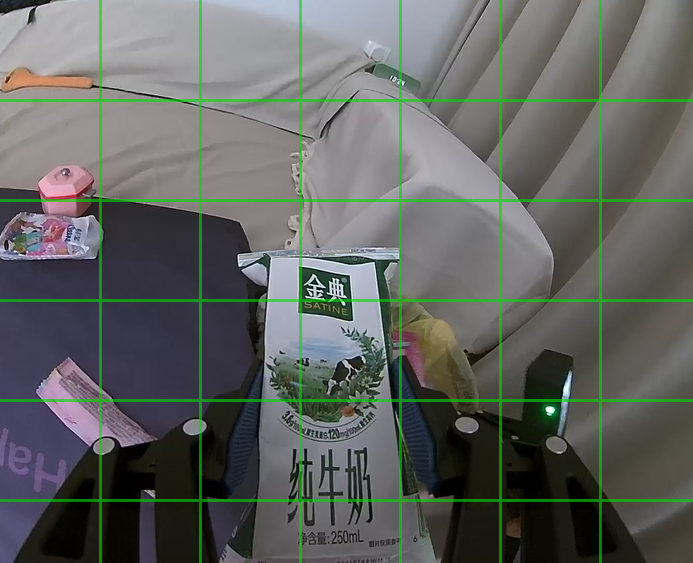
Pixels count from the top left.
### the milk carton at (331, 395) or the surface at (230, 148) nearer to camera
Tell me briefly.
Pretty sure it's the milk carton at (331, 395).

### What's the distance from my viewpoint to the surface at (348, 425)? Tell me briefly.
0.102 m.

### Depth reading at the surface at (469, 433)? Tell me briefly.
Estimated at 0.073 m.

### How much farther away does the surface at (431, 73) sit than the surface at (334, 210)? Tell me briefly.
It's 0.461 m deeper.

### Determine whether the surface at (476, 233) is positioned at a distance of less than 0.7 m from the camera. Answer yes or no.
yes

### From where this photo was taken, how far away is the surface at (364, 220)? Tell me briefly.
0.315 m, roughly.

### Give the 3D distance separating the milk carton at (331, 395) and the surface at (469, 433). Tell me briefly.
0.052 m

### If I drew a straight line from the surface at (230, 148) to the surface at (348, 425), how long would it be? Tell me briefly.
That's roughly 0.572 m.

